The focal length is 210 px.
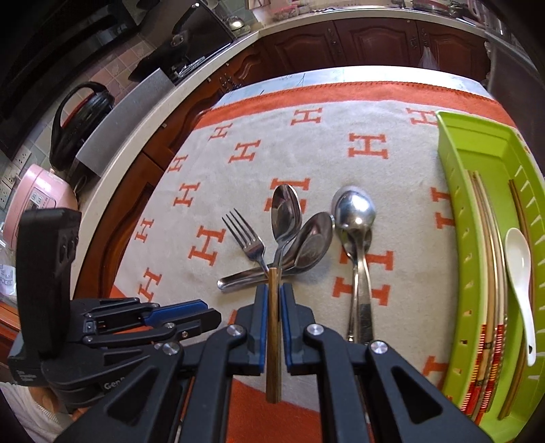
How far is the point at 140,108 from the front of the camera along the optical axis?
0.392 m

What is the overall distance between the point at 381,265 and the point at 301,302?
0.238 feet

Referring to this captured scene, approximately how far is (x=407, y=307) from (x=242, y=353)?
128 mm

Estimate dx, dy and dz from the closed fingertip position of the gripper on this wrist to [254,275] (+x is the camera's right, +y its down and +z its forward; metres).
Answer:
(-0.018, 0.000, 0.058)

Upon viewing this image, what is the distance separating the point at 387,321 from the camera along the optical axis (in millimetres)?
131

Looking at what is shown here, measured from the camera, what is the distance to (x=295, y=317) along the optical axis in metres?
0.090

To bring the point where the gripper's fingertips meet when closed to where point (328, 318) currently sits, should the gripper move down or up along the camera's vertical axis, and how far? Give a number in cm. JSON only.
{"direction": "down", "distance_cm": 2.9}

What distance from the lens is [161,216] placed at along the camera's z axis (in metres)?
0.312

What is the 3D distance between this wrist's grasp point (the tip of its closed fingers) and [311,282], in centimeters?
5.2

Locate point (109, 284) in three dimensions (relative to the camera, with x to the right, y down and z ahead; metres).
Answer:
(-0.392, 0.117, 0.375)

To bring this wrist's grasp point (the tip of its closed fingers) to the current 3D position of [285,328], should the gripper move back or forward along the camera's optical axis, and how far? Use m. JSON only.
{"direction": "back", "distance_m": 0.044}

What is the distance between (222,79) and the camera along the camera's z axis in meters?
0.556

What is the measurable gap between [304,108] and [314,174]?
15.3 centimetres

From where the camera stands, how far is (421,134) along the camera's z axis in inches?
7.22

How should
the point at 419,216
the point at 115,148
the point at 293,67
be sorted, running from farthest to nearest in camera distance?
the point at 293,67 → the point at 115,148 → the point at 419,216

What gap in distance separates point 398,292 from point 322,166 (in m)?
0.153

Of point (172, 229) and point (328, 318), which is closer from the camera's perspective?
point (328, 318)

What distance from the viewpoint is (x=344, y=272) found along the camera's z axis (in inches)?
6.38

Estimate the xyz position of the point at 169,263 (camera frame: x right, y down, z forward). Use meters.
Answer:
(-0.139, 0.038, 0.253)

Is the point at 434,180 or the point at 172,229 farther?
the point at 172,229

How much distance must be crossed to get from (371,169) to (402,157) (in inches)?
1.63

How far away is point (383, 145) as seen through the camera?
0.653 feet

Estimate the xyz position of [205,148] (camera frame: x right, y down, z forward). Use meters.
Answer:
(-0.127, -0.162, 0.351)

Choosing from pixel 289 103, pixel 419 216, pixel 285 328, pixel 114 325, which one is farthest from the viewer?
pixel 289 103

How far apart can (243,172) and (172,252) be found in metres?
0.145

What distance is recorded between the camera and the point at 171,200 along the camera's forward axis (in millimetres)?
319

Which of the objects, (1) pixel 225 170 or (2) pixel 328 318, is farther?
(1) pixel 225 170
